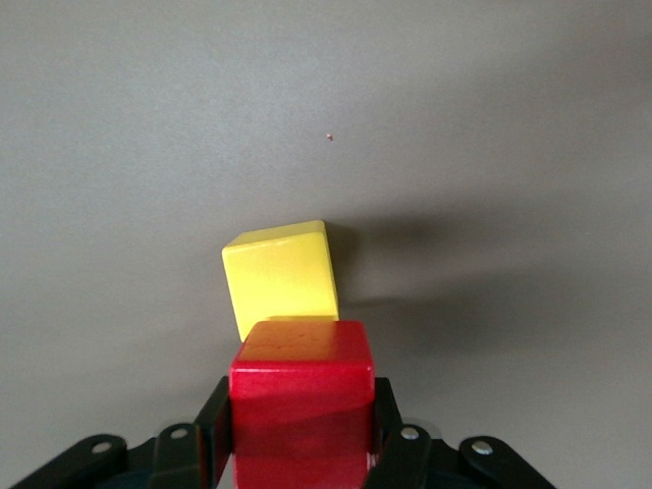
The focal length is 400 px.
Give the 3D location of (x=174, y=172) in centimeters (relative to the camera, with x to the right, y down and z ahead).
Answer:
(-8.8, -4.3, 22.4)

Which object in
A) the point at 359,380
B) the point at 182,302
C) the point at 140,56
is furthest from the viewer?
the point at 182,302

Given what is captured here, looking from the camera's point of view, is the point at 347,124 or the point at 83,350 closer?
the point at 347,124

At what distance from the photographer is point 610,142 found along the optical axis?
22.4cm

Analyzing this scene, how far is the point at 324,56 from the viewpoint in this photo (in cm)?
21.2

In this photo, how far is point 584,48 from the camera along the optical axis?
213mm

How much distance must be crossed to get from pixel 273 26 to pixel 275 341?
0.539ft

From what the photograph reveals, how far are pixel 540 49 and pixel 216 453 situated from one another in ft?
0.808

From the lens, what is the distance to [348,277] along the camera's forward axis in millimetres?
237

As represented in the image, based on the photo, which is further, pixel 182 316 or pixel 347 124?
pixel 182 316

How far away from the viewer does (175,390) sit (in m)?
0.251

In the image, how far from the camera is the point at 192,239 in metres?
0.232

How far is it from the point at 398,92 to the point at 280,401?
0.170m

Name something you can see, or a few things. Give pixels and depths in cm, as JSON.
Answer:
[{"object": "red cube", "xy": [302, 397], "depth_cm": 13.6}, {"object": "yellow cube", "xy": [282, 278], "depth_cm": 18.6}]

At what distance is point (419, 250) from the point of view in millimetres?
235

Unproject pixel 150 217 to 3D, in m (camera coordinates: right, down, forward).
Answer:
(-0.104, -0.018, 0.229)

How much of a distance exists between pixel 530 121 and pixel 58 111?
262 mm

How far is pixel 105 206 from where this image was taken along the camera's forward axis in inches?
8.93
